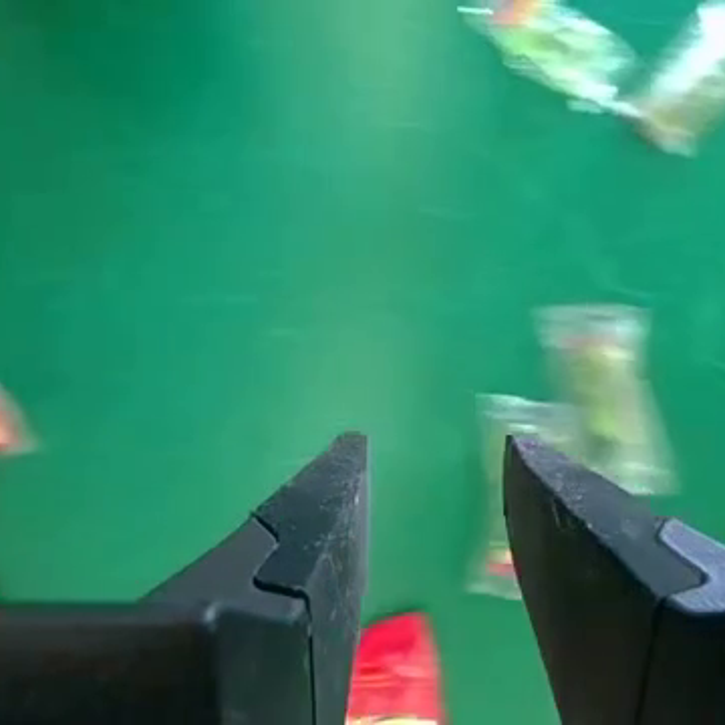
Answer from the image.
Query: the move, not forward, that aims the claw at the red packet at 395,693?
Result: left by 8 millimetres, down by 148 millimetres
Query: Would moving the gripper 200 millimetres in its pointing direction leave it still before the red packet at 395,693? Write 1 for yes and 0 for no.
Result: 0
